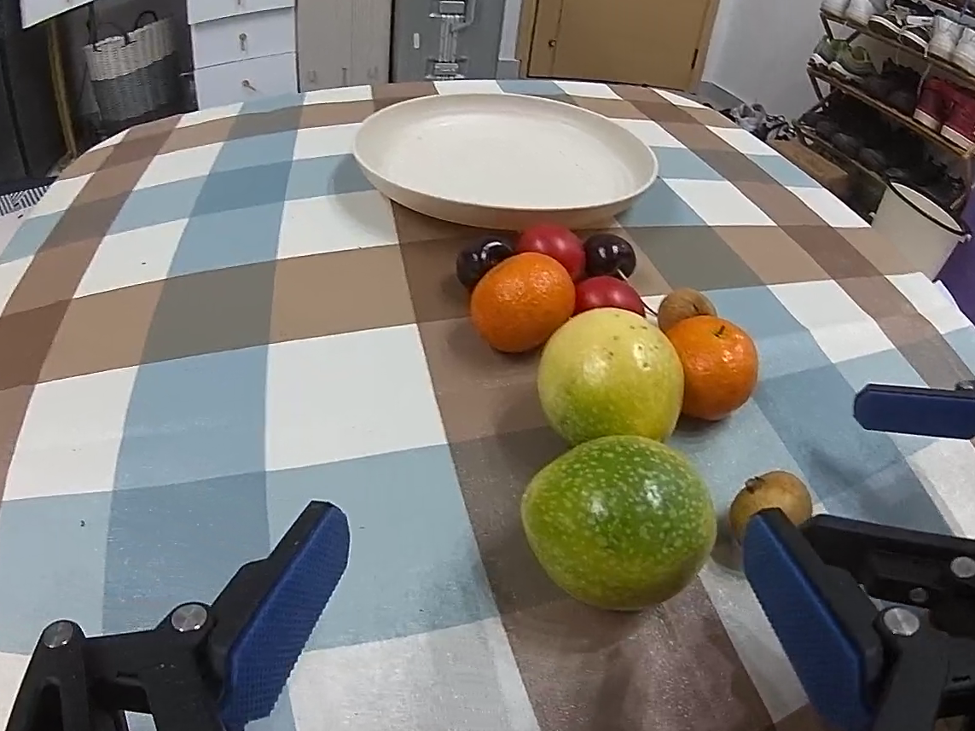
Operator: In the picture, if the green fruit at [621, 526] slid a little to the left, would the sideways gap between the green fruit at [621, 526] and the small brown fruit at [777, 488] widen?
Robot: Yes.
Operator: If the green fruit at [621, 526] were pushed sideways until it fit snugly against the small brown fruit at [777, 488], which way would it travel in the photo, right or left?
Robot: Right.
